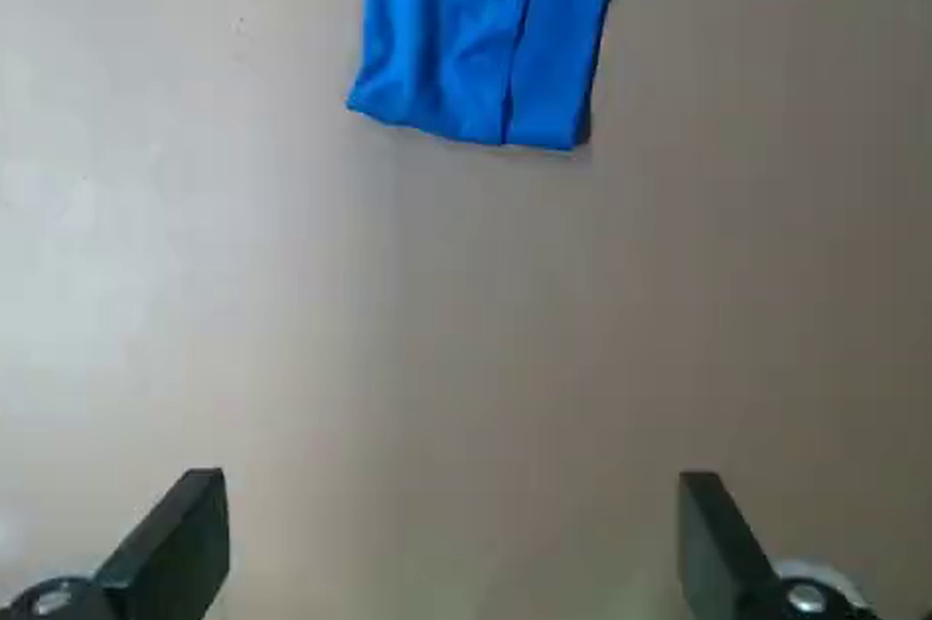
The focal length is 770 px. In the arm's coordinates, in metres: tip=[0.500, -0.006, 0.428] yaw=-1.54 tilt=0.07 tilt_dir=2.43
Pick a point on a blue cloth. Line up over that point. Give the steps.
Blue cloth: at (482, 34)
Going straight down, the gripper lands at: (517, 188)
Gap right in the image ≈ -0.024 m
Gap up in the image ≈ 0.113 m
Image right, in the arm's axes = (cos(yaw), sin(yaw)) = (cos(-1.54), sin(-1.54)) = (0.031, -1.000)
Image up, in the arm's axes = (-sin(yaw), cos(yaw)) = (1.000, 0.031)
Move = gap right × image right + gap up × image up = -0.024 × (0.031, -1.000) + 0.113 × (1.000, 0.031) = (0.112, 0.028) m
Goal = tip + move = (0.500, -0.006) + (0.112, 0.028) = (0.612, 0.022) m
Distance to move = √(0.112² + 0.028²) = 0.115 m
Lined up to begin with (within 0.02 m)? 0.115 ≥ 0.02, so no
